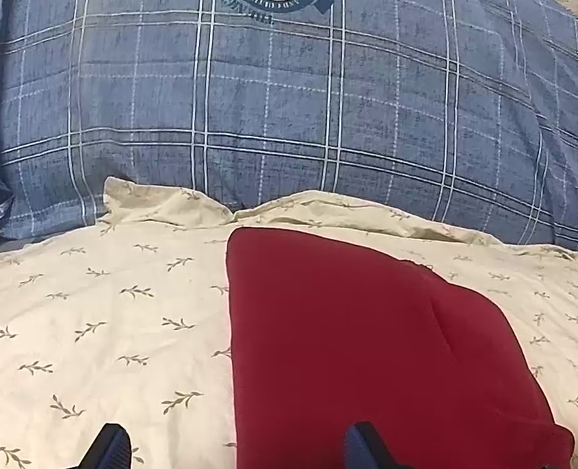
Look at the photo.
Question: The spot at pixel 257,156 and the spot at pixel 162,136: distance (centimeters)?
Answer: 12

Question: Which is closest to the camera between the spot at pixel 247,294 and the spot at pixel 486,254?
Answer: spot at pixel 247,294

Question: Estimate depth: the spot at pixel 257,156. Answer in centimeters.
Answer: 50

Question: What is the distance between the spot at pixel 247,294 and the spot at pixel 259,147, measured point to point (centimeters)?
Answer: 32

